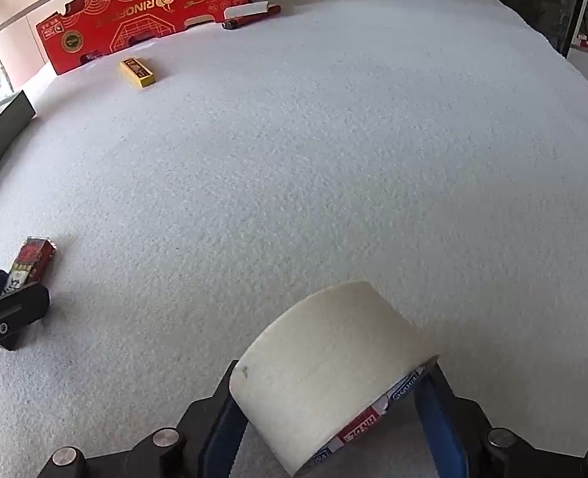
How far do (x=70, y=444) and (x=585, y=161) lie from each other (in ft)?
1.065

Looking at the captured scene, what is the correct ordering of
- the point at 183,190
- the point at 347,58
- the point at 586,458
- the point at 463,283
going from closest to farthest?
1. the point at 586,458
2. the point at 463,283
3. the point at 183,190
4. the point at 347,58

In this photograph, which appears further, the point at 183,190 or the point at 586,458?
the point at 183,190

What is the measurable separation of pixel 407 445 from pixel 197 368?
8.2cm

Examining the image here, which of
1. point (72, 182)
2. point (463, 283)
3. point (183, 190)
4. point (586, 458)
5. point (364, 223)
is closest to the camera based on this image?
point (586, 458)

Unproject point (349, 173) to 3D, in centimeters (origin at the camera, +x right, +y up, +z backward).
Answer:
(2.8, 3.4, -18.3)

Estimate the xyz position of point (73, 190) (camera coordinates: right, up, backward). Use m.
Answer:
(-0.150, 0.036, -0.211)

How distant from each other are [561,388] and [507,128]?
168 millimetres

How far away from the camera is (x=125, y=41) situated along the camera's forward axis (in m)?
0.380

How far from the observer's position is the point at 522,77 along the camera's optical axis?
24.7 centimetres

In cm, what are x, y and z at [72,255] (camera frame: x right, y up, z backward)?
(-12.4, -0.6, -17.4)

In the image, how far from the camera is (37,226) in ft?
0.643

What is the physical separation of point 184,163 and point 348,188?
99 millimetres

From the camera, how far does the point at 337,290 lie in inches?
3.63

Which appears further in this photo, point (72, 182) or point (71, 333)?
point (72, 182)

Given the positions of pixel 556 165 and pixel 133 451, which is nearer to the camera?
pixel 133 451

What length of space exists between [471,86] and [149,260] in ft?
0.814

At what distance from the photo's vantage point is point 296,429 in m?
0.076

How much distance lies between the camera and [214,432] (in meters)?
0.079

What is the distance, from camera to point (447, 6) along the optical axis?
0.374m

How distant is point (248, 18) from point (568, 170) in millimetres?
356

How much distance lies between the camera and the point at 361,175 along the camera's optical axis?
0.596 ft

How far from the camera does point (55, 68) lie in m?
0.384
